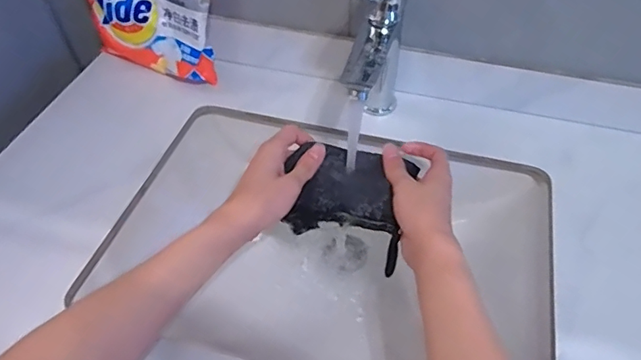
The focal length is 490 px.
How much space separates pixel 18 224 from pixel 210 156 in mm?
222

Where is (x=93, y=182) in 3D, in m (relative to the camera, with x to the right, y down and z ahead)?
(-0.257, 0.004, 0.571)

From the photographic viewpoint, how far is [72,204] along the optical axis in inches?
21.65

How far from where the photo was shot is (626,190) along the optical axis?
1.679 ft

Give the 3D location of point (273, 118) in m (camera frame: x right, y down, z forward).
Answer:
(-0.058, -0.077, 0.626)

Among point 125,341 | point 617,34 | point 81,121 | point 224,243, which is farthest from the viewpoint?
point 81,121

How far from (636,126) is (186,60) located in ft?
1.860

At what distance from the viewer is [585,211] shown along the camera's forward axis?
0.501 meters

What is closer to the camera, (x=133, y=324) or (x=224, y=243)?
(x=133, y=324)

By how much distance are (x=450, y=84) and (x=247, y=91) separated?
267 mm

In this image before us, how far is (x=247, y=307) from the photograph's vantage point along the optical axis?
572mm

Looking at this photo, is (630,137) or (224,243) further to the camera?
(630,137)

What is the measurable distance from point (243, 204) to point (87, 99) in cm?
31.5

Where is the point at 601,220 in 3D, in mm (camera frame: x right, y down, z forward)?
(292, 42, 488)

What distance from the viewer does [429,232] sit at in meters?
0.439

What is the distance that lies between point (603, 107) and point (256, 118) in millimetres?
431

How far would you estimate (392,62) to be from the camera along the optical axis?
23.16 inches

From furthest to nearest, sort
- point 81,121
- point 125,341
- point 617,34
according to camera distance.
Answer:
point 81,121 → point 617,34 → point 125,341

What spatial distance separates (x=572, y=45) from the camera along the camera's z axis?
580mm

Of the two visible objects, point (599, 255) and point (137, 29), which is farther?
point (137, 29)

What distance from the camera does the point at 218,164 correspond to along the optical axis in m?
0.651

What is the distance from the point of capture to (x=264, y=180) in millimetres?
487

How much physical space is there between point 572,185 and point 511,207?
73 millimetres
